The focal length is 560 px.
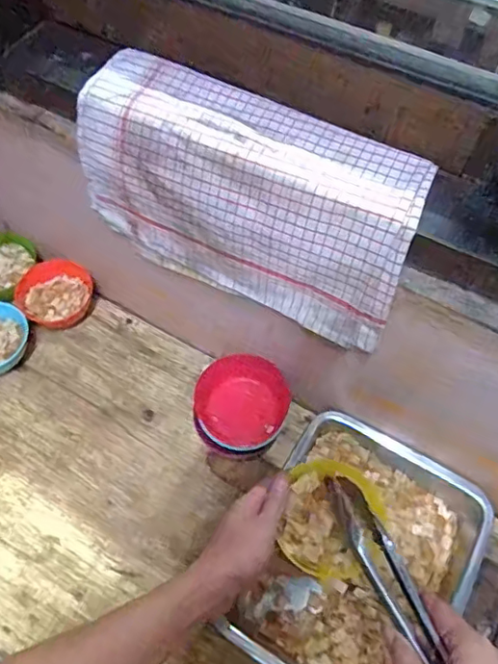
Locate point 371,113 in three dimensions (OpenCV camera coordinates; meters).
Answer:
(0.113, -0.203, 0.519)

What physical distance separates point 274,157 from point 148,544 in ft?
1.569

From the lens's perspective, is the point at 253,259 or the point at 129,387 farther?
the point at 129,387

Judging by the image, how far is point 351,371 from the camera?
667mm

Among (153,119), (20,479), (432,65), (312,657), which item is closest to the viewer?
(432,65)

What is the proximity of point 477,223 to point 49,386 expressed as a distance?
1.949 feet

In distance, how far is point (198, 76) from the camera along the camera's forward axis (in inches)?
22.38

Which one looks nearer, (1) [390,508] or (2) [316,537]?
(2) [316,537]

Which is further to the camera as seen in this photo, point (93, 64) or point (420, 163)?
point (93, 64)

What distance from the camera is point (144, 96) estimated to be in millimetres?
555

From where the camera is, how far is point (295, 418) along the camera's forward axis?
0.781 metres

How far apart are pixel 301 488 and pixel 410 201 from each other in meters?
0.325

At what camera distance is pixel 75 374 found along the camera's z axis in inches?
31.66

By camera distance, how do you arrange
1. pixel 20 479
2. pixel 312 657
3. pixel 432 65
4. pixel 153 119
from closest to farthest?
pixel 432 65 → pixel 153 119 → pixel 312 657 → pixel 20 479

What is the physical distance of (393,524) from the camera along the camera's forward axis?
717 millimetres

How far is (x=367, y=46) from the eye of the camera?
1.603ft

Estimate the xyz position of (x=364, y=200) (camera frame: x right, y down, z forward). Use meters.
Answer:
(0.101, -0.115, 0.492)

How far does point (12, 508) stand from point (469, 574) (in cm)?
56.0

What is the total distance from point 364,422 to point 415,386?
135 mm

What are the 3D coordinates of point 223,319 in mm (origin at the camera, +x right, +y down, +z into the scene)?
(-32, -15, 708)

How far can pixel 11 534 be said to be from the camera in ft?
2.270

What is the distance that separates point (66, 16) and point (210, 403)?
477mm

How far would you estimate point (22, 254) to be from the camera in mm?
883
